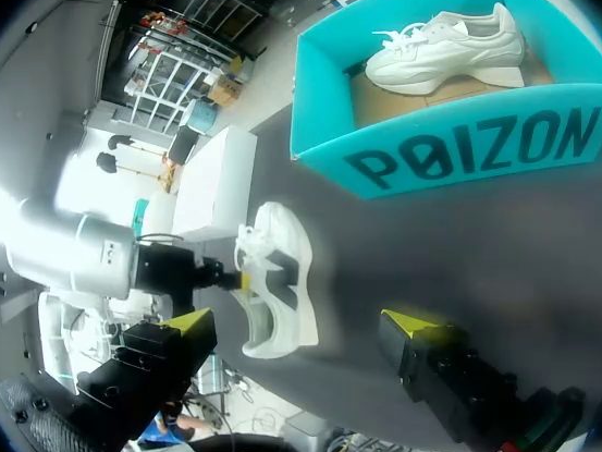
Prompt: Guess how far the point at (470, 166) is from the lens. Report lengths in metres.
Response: 0.204 metres

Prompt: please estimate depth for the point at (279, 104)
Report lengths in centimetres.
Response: 201.2 centimetres

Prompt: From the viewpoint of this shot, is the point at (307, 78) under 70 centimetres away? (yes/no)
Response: Yes

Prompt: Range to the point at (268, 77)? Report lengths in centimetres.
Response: 234.0 centimetres

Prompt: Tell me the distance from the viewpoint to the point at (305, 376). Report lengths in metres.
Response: 0.362 metres

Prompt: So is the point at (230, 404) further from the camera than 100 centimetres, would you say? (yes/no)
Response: Yes

